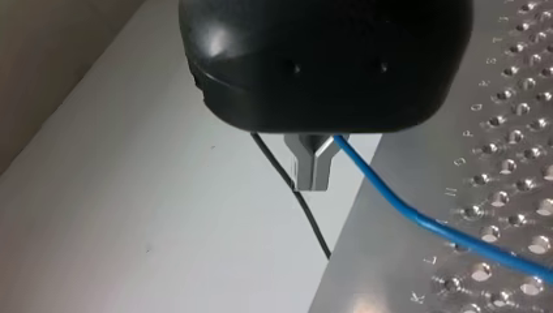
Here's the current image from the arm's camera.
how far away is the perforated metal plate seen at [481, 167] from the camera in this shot 216 mm
